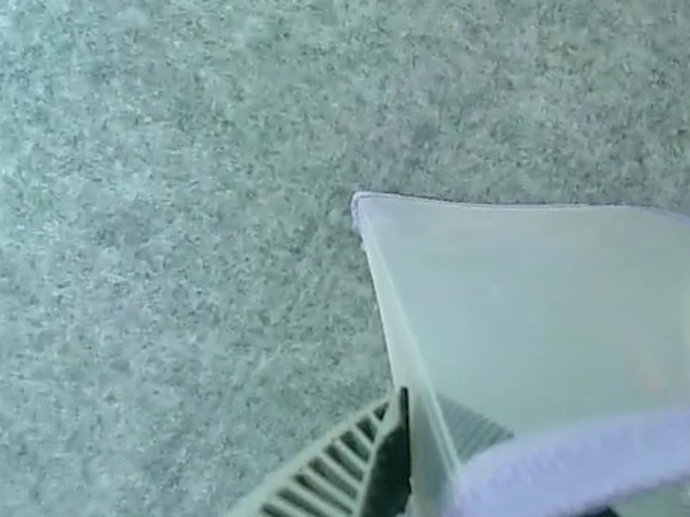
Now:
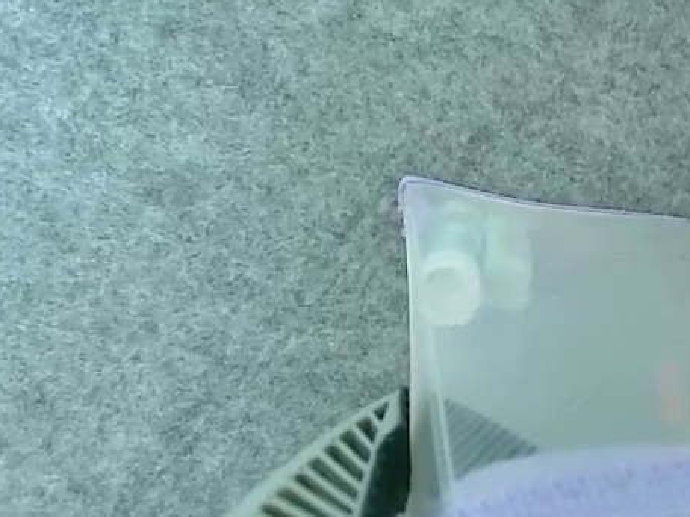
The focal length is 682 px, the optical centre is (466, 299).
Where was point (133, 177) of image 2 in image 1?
[85, 222]
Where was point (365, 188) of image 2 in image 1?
[314, 201]
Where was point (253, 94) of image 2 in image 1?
[192, 126]
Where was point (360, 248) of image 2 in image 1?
[318, 261]
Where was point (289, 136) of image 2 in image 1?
[233, 162]
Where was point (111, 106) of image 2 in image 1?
[54, 157]
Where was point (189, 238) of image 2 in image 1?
[148, 274]
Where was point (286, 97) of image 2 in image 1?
[225, 124]
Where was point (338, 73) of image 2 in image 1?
[272, 93]
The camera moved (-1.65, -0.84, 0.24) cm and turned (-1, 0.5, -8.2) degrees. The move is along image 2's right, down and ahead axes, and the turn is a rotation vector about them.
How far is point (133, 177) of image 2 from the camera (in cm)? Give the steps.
Same point in image 1: (85, 222)
Lens distortion: small
Corrected for the turn = (85, 222) rotated by (1, -0.5, 8.2) degrees = (92, 155)
Disparity in x = 92 − 133 = -41 px
Pixels from centre = 92 − 466 = -374 px
Depth = (focal length × move right − pixels from centre × move ahead) / disparity = (682 × (-1.65) − (-374) × 0.24) / (-41) = (-1125.3 − (-89.76)) / (-41) = -1035.54 / (-41) = 25.3 cm
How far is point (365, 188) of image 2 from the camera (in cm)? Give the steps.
Same point in image 1: (314, 201)
Lens distortion: small
Corrected for the turn = (314, 201) rotated by (1, -0.5, 8.2) degrees = (324, 167)
Disparity in x = 324 − 365 = -41 px
Pixels from centre = 324 − 466 = -142 px
Depth = (focal length × move right − pixels from centre × move ahead) / disparity = (682 × (-1.65) − (-142) × 0.24) / (-41) = (-1125.3 − (-34.08)) / (-41) = -1091.22 / (-41) = 26.6 cm
